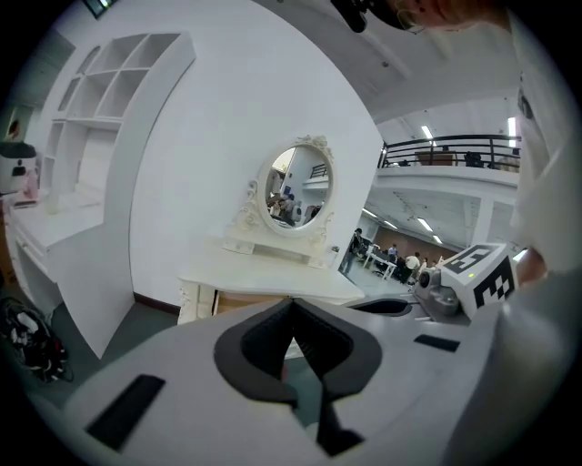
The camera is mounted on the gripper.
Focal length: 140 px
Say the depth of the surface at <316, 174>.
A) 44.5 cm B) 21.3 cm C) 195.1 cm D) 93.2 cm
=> D)
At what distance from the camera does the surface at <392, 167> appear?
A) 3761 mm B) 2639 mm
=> B)
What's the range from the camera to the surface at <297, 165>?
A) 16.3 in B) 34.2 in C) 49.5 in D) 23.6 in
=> B)
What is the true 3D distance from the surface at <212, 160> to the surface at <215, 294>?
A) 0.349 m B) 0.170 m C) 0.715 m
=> C)
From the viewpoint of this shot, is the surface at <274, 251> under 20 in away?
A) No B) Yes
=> A)
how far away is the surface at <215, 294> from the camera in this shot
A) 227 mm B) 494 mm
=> B)
